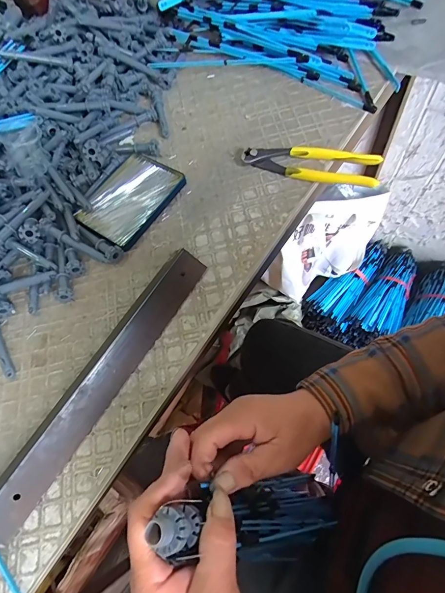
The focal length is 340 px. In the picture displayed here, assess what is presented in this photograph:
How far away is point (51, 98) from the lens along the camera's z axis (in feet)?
1.609

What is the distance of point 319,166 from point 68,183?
328mm

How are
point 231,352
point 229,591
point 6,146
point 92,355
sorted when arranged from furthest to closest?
point 231,352 → point 6,146 → point 92,355 → point 229,591

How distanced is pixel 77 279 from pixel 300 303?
65.8 cm

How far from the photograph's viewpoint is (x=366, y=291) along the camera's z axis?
0.943 metres

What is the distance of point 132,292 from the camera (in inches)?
15.34

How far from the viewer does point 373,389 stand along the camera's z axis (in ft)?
0.922

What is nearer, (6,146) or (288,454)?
(288,454)

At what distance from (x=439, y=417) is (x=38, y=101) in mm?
596

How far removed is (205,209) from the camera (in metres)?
0.422

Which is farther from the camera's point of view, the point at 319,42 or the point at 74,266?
the point at 319,42

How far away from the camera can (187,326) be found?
0.362m

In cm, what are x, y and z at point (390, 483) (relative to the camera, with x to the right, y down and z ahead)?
(12.9, 14.4, 26.0)

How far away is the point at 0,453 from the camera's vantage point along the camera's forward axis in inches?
13.26

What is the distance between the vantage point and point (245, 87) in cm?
50.0

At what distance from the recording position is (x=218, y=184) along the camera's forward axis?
43.7 cm

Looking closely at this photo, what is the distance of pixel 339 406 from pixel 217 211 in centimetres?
26.1

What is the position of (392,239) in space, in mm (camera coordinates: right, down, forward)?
(505, -170, 1001)

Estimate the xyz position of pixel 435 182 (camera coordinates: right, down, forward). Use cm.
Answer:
(48.5, -26.1, 76.7)

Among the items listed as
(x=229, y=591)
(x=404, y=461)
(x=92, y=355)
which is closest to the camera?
(x=229, y=591)

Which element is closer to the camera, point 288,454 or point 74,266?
point 288,454

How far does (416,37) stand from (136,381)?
578 millimetres

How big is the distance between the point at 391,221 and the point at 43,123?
2.847ft
